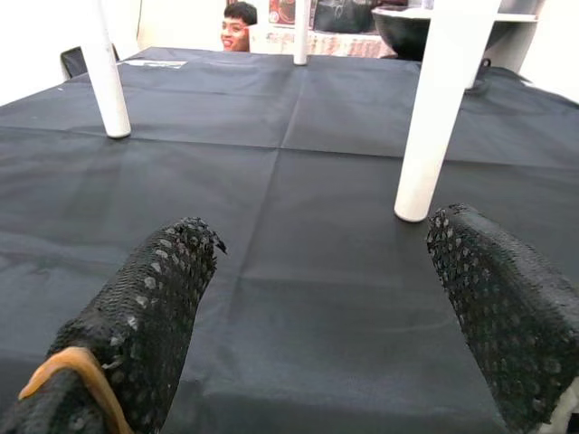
Is the spot at (512,133) more distant from the camera than 11 in?
Options: Yes | No
Yes

which one is more distant the spot at (298,355) or the spot at (570,134)
Options: the spot at (298,355) | the spot at (570,134)
the spot at (570,134)

I'd like to know which is nearer the camera: the spot at (217,158) or the spot at (469,288).
Options: the spot at (469,288) | the spot at (217,158)
the spot at (469,288)

For this image, determine the depth of the spot at (294,378).
Options: 7.0 in | 12.6 in
7.0 in

Report the depth value at the spot at (516,57).
Options: 12.3 in | 20.3 in | 33.3 in
33.3 in

Taking depth into account, what's the distance between the spot at (512,133) and the spot at (217,158)?
Options: 29.4 in | 4.0 in | 15.1 in | 7.8 in
15.1 in

